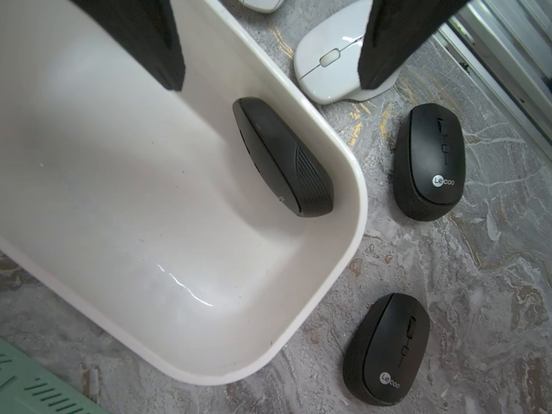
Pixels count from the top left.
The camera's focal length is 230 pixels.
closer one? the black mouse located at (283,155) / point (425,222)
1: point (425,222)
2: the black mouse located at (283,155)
2
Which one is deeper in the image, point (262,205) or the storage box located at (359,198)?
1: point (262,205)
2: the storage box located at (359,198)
1
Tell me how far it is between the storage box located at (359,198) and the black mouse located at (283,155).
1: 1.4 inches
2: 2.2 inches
2
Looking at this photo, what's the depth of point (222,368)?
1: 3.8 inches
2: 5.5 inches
2
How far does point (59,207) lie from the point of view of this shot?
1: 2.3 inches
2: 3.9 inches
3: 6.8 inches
3
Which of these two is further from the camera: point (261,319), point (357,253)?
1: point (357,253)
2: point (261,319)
1
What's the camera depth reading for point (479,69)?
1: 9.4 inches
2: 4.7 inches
1
